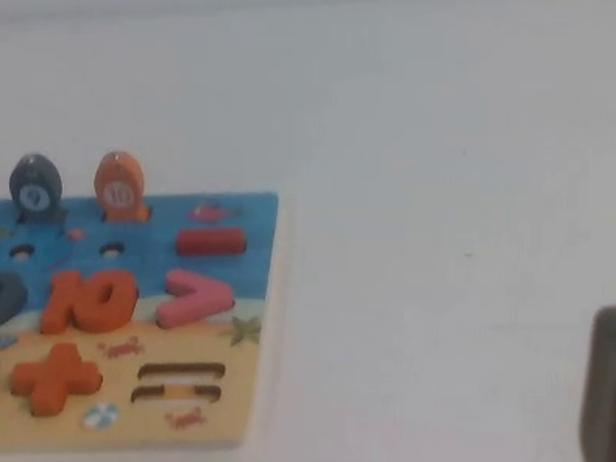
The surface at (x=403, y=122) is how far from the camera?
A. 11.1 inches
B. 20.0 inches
B
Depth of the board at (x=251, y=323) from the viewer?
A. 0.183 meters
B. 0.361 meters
B
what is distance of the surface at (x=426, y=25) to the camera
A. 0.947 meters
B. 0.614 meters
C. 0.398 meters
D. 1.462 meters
B
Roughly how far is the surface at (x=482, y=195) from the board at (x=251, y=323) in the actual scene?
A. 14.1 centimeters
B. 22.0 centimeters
A
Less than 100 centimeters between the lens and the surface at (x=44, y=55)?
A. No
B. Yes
B
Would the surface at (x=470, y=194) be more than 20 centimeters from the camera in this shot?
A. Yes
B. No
A
